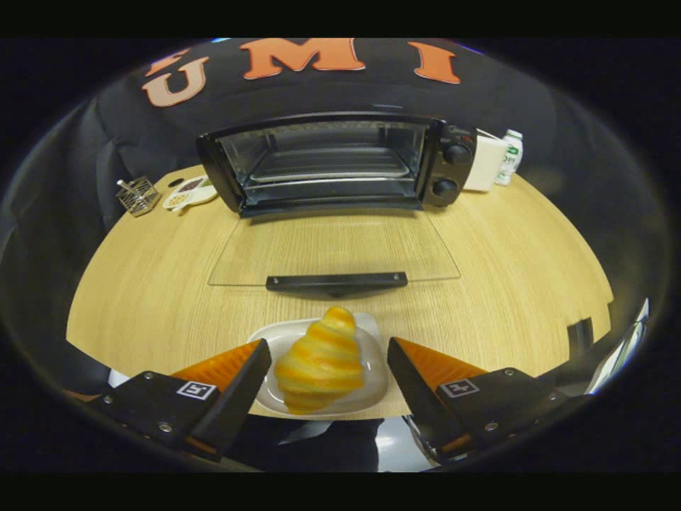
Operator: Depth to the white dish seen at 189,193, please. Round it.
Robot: Around 0.49 meters
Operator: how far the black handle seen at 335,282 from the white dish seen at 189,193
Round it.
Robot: Around 0.50 meters
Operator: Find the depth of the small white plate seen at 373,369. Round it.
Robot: Around 0.21 meters
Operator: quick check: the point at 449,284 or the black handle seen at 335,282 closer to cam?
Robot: The black handle seen at 335,282
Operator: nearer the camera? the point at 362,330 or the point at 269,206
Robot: The point at 362,330
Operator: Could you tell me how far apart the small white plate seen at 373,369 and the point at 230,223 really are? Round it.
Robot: Around 0.37 meters
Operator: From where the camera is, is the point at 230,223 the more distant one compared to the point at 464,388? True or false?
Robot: True
